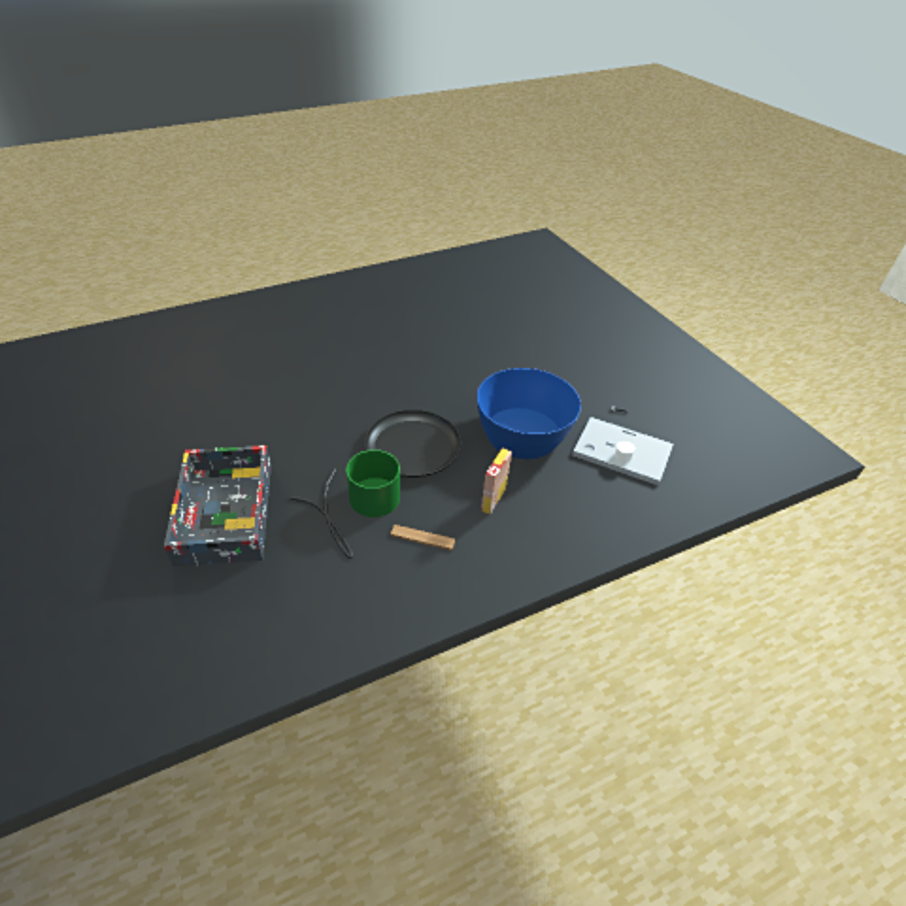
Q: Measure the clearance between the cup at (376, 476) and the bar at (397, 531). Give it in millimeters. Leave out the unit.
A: 24
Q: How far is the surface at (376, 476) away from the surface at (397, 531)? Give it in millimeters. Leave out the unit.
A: 104
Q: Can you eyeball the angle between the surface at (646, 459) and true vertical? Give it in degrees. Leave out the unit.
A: 90
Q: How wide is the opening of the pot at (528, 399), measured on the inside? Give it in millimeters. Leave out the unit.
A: 152
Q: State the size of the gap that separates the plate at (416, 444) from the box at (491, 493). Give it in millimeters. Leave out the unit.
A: 72
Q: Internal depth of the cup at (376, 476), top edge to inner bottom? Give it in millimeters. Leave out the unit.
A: 56
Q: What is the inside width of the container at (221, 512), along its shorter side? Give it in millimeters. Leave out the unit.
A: 104
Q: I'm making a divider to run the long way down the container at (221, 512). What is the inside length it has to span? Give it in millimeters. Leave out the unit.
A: 160
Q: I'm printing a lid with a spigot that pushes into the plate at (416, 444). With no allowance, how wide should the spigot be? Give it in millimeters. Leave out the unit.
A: 142
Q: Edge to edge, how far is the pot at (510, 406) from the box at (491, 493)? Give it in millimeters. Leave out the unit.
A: 47
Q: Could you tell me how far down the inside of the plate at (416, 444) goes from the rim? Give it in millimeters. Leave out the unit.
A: 12
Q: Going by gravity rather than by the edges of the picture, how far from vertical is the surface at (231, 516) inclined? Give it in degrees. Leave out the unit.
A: 90
